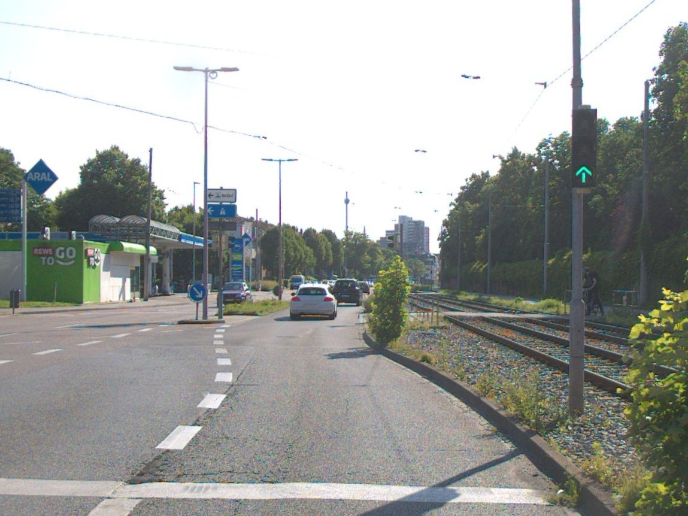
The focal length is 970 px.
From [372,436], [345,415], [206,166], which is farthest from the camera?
[206,166]

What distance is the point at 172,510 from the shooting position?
6423mm

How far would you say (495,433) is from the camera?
1011 centimetres

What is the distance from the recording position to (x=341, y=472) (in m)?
7.87

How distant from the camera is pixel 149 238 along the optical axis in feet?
238

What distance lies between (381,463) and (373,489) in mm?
1043

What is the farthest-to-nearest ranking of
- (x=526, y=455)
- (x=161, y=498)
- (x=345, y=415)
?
1. (x=345, y=415)
2. (x=526, y=455)
3. (x=161, y=498)

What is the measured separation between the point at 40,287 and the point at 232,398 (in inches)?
1993

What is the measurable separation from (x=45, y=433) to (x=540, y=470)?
4.88 m

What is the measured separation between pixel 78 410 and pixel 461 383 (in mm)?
5345

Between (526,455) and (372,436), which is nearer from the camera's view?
(526,455)

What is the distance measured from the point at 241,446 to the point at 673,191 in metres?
45.5

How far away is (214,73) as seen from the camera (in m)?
35.0

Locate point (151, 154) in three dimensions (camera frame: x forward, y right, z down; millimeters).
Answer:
(72585, -14322, -7306)

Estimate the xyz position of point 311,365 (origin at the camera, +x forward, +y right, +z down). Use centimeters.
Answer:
(1782, -60, 189)

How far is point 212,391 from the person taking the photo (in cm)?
1349

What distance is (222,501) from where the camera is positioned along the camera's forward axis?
22.4 ft

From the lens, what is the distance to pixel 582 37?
416 inches

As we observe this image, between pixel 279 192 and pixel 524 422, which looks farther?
pixel 279 192

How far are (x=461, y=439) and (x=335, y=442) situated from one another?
131cm

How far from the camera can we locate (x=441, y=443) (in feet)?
30.8

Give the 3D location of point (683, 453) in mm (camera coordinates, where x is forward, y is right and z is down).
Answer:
(4581, 1631, 896)
